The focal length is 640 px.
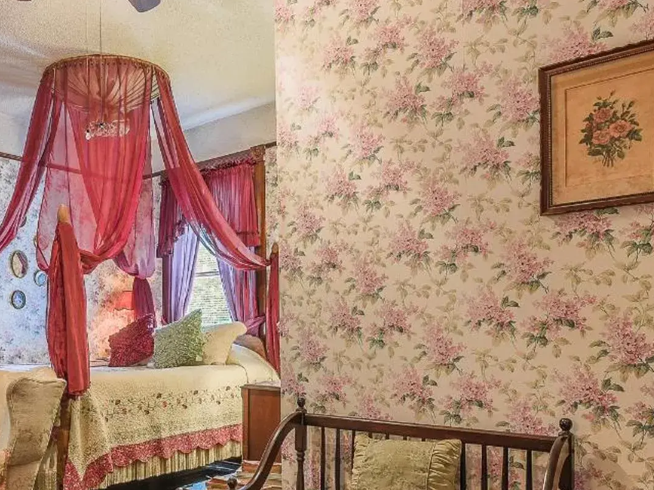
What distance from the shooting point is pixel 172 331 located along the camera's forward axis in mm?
5104

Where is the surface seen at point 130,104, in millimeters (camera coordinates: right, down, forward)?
(-1187, -837, 3763)

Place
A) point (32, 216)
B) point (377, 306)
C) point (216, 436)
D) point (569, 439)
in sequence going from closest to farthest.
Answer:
point (569, 439), point (377, 306), point (216, 436), point (32, 216)

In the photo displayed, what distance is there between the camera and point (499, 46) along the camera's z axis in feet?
8.46

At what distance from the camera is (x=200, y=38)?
4.60 metres

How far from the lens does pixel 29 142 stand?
3.69 metres

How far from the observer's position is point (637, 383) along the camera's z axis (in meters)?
2.26

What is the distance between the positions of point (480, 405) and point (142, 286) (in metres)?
4.37

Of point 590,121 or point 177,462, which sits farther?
point 177,462

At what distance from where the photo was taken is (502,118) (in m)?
2.55

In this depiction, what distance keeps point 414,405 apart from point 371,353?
10.3 inches

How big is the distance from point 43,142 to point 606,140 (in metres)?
2.91

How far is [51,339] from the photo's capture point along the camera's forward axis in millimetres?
3366

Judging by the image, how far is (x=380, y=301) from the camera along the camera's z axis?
269 centimetres

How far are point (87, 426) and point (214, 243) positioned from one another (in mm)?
1507

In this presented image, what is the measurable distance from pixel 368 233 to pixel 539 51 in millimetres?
820

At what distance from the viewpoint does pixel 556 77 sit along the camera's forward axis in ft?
8.09

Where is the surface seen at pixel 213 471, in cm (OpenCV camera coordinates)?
(-86, 172, 462)

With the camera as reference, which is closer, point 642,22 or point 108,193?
point 642,22

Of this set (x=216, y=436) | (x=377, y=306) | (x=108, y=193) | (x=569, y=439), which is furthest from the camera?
(x=216, y=436)

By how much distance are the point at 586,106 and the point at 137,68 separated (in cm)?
242

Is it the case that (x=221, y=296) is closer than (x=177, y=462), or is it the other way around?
(x=177, y=462)

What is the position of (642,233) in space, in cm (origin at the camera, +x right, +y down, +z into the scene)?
(92, -1, 232)
